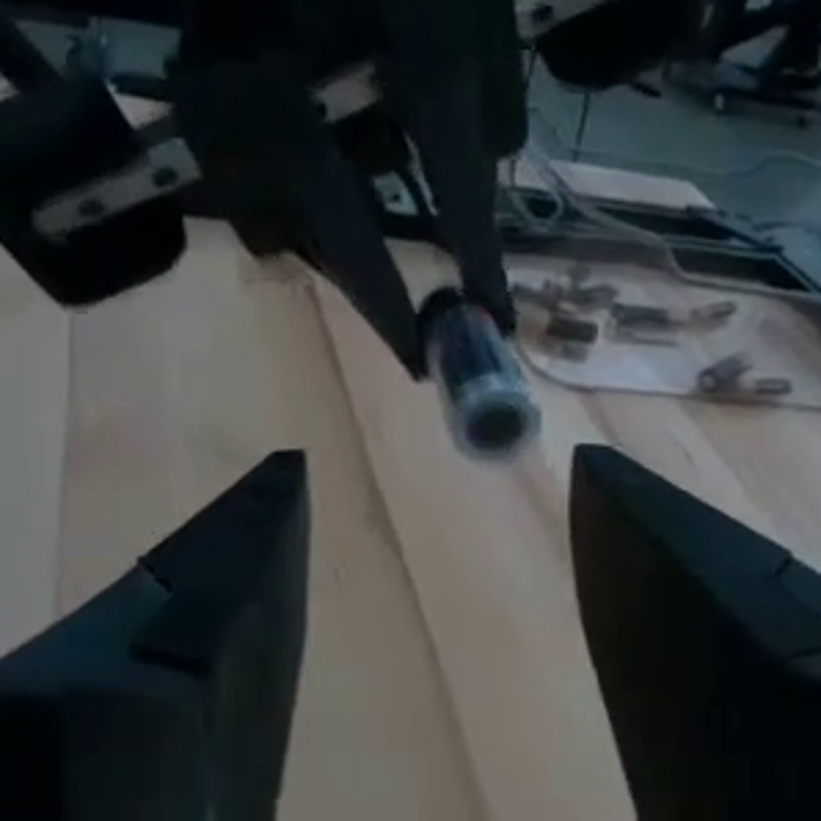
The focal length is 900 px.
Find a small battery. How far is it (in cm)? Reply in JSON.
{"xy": [475, 367], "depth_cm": 14.1}
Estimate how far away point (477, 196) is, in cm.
18.5
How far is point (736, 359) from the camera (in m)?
0.57
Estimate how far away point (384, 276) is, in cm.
18.3
